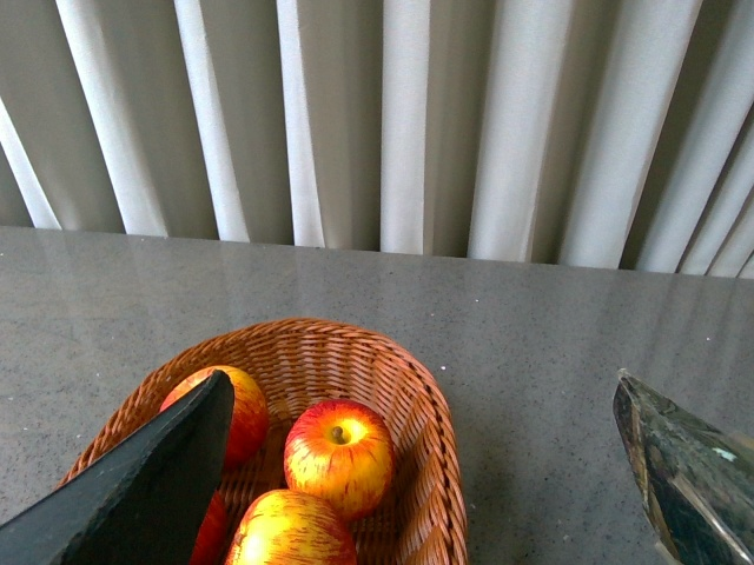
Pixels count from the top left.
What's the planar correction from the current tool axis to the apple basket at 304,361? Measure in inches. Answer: 2.8 inches to the left, then 7.7 inches down
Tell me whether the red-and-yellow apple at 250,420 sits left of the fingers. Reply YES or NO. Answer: YES
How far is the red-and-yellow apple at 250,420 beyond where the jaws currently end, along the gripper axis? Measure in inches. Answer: around 6.2 inches
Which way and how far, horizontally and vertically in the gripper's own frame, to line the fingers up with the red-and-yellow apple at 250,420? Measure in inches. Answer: 3.8 inches to the left, then 6.7 inches down
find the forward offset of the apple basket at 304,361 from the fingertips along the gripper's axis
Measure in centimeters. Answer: around 25.1 centimeters
